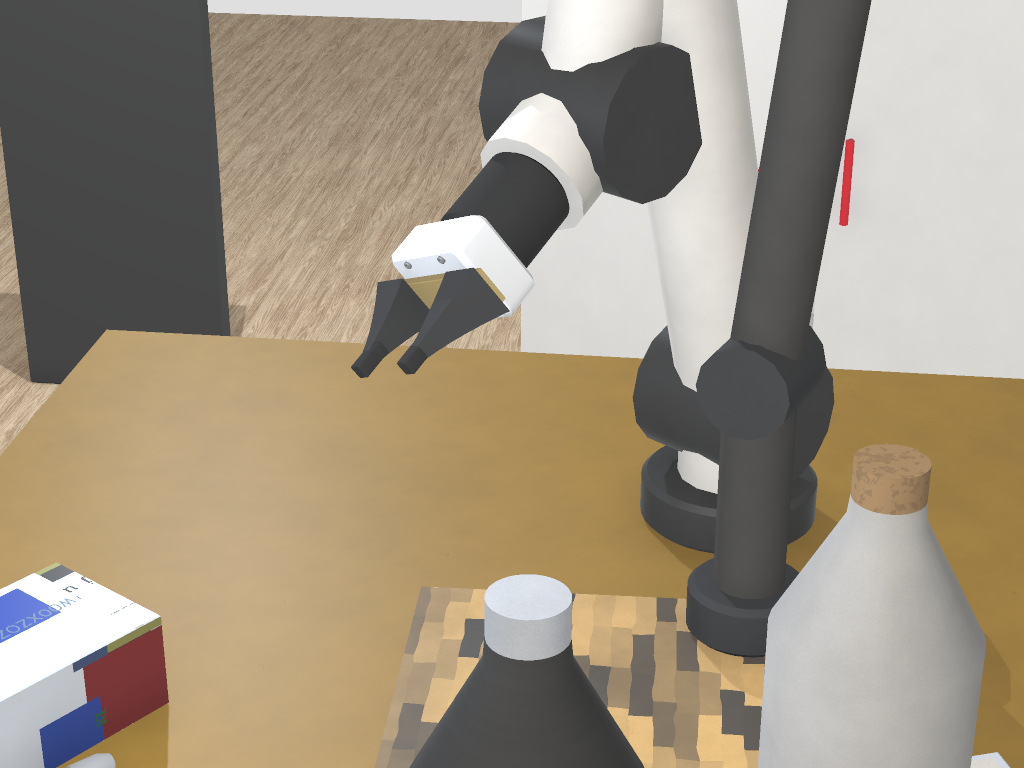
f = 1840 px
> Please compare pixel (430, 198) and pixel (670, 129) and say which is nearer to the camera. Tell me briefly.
Pixel (670, 129) is closer.
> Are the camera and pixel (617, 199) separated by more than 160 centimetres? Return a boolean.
True
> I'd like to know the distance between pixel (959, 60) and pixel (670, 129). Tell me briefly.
Roughly 119 centimetres.
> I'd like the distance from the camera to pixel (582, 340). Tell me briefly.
Pixel (582, 340) sits about 239 centimetres away.
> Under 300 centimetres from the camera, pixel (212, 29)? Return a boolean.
False
